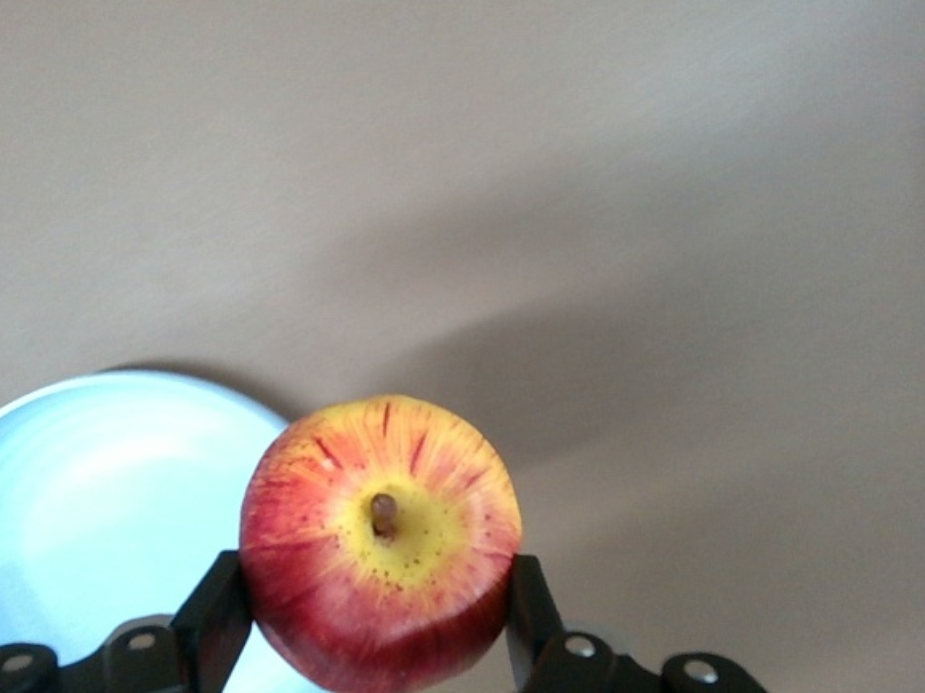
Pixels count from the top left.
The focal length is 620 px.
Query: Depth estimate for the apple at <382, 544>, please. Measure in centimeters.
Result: I'd estimate 13.7 cm.
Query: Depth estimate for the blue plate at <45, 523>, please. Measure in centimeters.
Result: I'd estimate 28.7 cm.
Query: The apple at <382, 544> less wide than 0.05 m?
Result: nope
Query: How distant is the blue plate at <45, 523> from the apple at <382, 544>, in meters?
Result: My estimate is 0.226 m.
